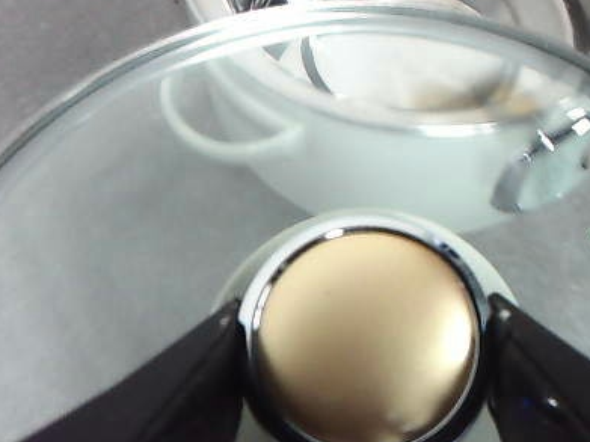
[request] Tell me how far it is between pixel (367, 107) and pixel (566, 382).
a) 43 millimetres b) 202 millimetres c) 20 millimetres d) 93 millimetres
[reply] b)
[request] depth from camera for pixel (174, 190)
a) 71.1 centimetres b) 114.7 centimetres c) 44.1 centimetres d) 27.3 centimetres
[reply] c)
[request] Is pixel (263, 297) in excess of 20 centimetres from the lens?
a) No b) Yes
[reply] a)
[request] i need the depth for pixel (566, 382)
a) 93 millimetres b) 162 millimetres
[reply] a)
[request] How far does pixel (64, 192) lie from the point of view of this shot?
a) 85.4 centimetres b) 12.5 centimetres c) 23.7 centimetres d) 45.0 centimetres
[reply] d)
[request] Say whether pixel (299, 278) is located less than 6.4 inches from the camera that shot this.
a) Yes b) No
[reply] a)
